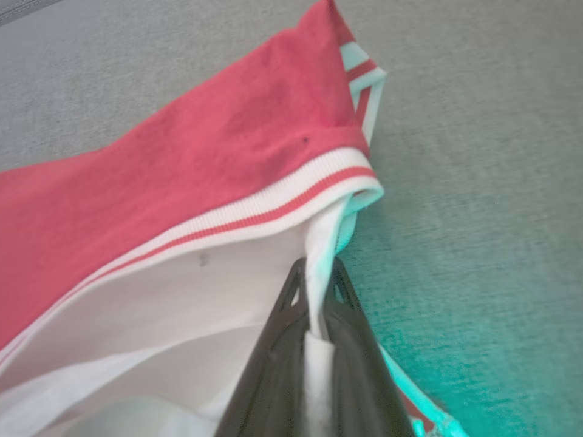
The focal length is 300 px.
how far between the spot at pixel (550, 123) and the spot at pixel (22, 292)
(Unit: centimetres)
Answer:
21.6cm.
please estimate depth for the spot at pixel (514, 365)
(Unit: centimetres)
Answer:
8.3cm.
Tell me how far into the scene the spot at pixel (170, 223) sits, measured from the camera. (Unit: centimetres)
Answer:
10.8cm.
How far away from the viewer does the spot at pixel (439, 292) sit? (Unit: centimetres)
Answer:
9.5cm.
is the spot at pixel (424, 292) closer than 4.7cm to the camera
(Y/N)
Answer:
N.
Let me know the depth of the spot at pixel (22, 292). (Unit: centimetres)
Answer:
11.7cm.
